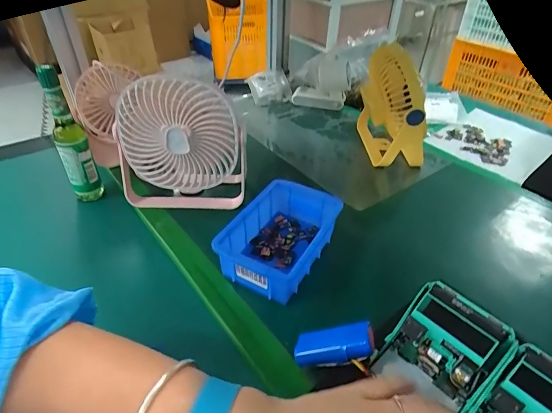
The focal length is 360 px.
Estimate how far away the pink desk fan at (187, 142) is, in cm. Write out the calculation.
Opposite edges: (178, 77), (178, 208)
Physical size ≈ 17.3 cm
Size in the image = 208 - 77 = 131 px
Depth = focal length × physical size / size in the image = 360 × 17.3 / 131 = 47.5 cm
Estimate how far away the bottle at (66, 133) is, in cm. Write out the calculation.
Opposite edges: (45, 64), (90, 200)
Physical size ≈ 19.2 cm
Size in the image = √((90 - 45)² + (200 - 64)²) = 143 px
Depth = focal length × physical size / size in the image = 360 × 19.2 / 143 = 48.3 cm
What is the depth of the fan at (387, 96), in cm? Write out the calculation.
Opposite edges: (387, 43), (386, 166)
Physical size ≈ 20.1 cm
Size in the image = √((387 - 386)² + (166 - 43)²) = 123 px
Depth = focal length × physical size / size in the image = 360 × 20.1 / 123 = 58.8 cm
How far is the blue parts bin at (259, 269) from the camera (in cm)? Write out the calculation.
Opposite edges: (307, 186), (240, 284)
Physical size ≈ 13.9 cm
Size in the image = √((307 - 240)² + (284 - 186)²) = 119 px
Depth = focal length × physical size / size in the image = 360 × 13.9 / 119 = 42.1 cm
